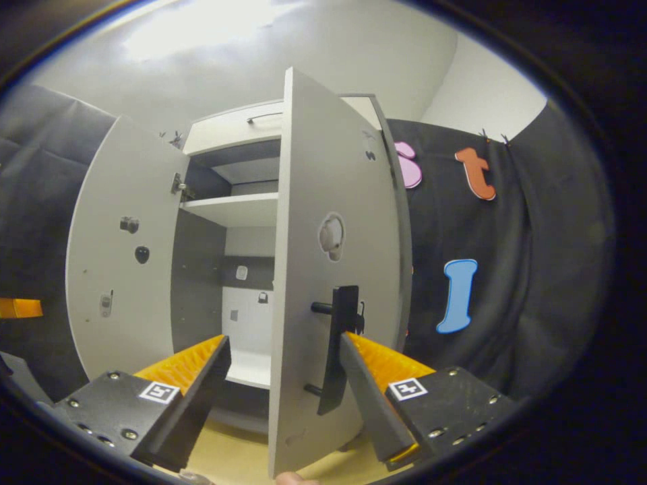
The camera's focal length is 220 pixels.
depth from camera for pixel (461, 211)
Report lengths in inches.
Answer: Roughly 27.3 inches
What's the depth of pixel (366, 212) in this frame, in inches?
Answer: Roughly 10.7 inches
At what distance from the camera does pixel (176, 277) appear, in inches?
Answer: Roughly 16.2 inches
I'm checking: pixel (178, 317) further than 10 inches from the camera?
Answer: Yes
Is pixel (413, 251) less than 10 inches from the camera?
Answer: No
